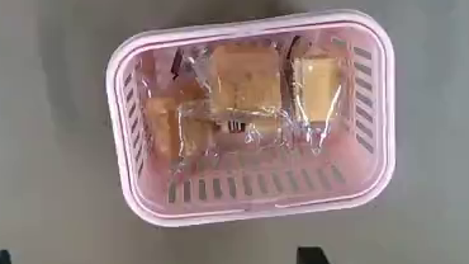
<question>Distance of the basket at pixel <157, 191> from the gripper fingertips? Tell me briefly.</question>
<answer>15.3 in away.</answer>
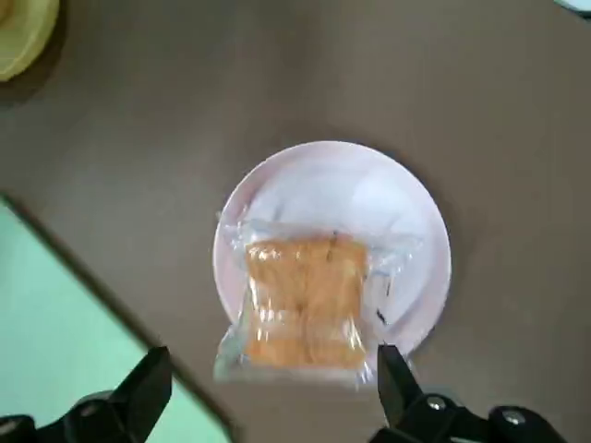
<question>Distance of the white plate at pixel <368, 180> from the gripper fingertips? Tell me briefly.</question>
<answer>6.7 in away.</answer>
